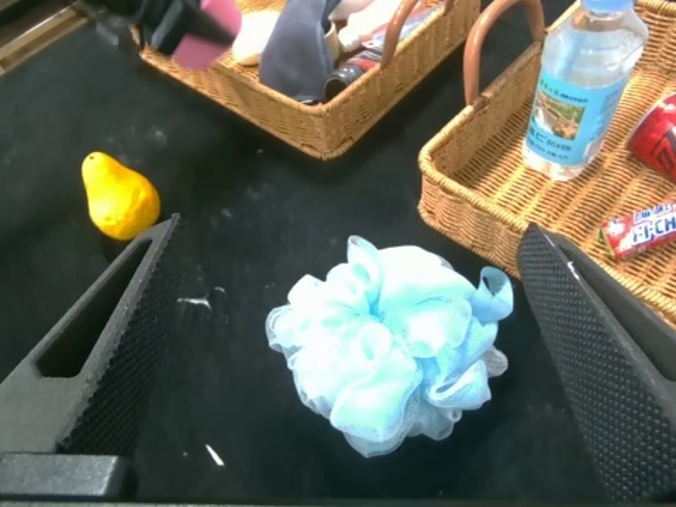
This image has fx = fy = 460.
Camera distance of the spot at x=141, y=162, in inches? 21.0 in
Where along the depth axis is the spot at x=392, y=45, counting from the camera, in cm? 43.5 cm
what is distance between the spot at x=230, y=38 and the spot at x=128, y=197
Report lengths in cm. 17.7 cm
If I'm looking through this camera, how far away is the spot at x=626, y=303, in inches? 3.7 in
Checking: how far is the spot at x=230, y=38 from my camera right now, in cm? 40.4 cm
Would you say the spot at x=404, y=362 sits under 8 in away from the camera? no
